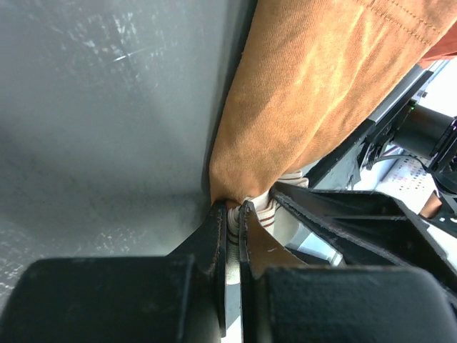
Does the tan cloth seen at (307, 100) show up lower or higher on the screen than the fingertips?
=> The tan cloth seen at (307, 100) is higher in the picture.
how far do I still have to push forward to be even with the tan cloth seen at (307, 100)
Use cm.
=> 1.3 cm from the fingertips.
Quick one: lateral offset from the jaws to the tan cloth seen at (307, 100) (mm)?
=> 29 mm right, roughly.
